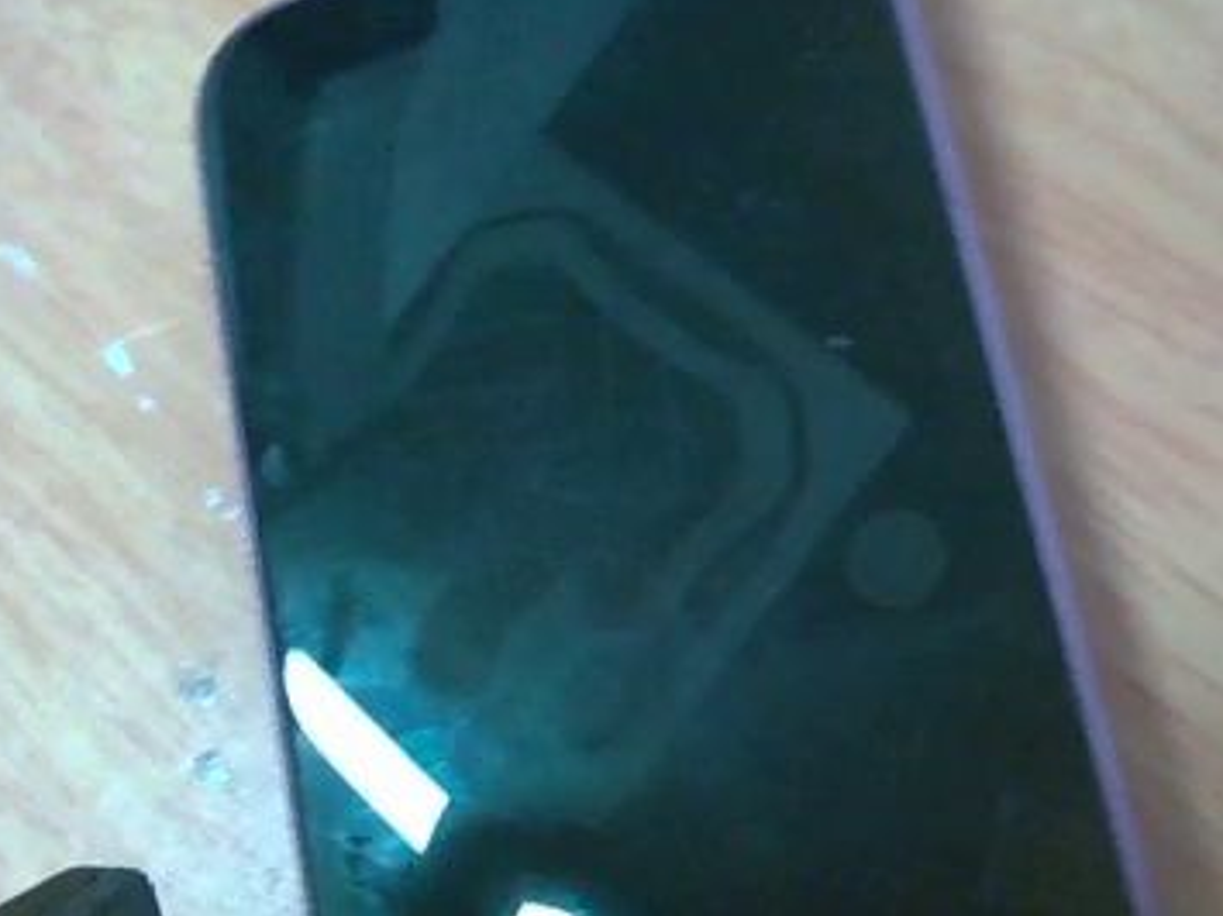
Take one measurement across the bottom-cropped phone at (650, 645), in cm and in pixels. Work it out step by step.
Real size ≈ 7.2 cm
Edges: (282, 725), (1060, 558)
Size in the image = √((1060 − 282)² + (725 − 558)²) = 796 px
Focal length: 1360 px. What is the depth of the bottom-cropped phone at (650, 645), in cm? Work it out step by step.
Distance from the camera = focal length × real size ÷ size in the image = 1360 × 7.2 ÷ 796 = 12.3 cm
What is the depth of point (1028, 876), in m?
0.11
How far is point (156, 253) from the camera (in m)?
0.14
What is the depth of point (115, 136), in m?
0.14
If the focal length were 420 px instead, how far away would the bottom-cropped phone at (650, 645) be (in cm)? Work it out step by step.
Distance from the camera = focal length × real size ÷ size in the image = 420 × 7.2 ÷ 796 = 3.8 cm
